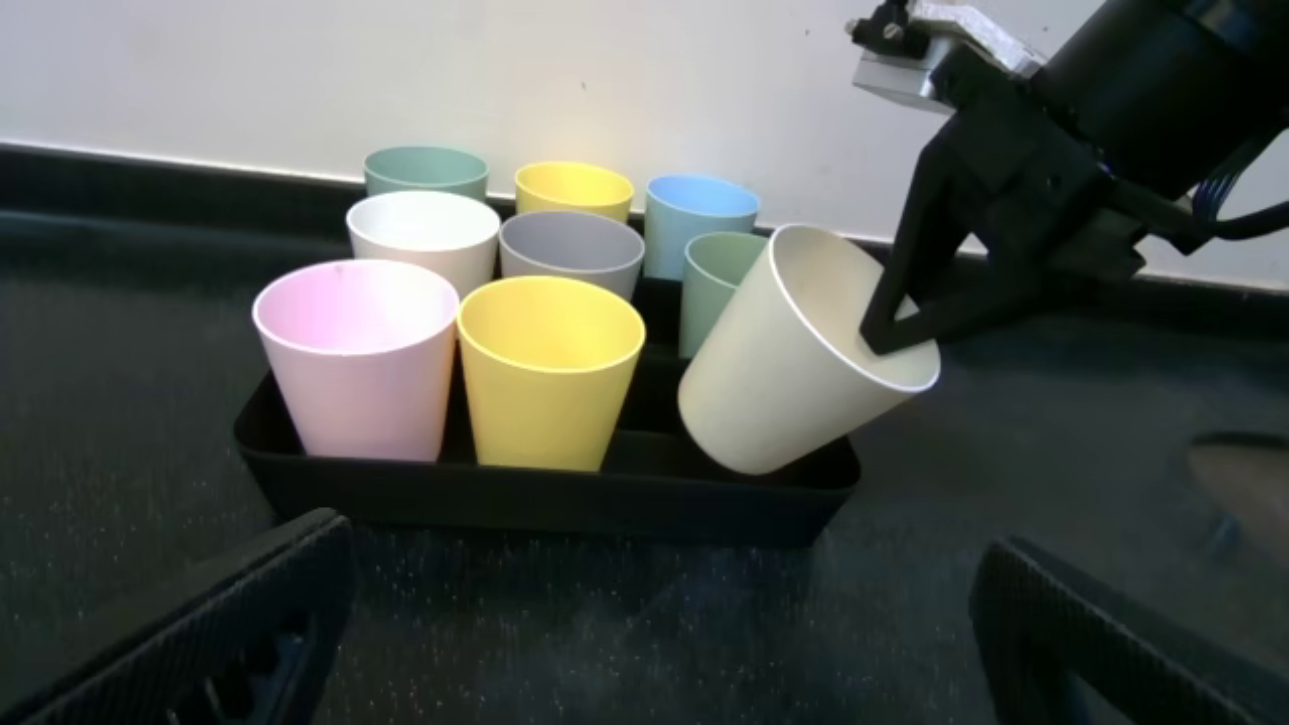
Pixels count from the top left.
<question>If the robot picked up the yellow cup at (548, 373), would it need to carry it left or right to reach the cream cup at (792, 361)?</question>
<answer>right</answer>
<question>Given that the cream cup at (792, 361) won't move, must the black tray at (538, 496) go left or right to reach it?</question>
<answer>right</answer>
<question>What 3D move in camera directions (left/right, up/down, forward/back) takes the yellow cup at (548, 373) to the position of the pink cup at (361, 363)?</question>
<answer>65 mm left, 4 mm up and 4 mm back</answer>
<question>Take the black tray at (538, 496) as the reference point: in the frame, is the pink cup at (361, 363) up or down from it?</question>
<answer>up</answer>
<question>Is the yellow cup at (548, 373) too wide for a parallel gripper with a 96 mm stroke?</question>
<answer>no</answer>
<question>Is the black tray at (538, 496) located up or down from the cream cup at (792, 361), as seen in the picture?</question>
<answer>down</answer>
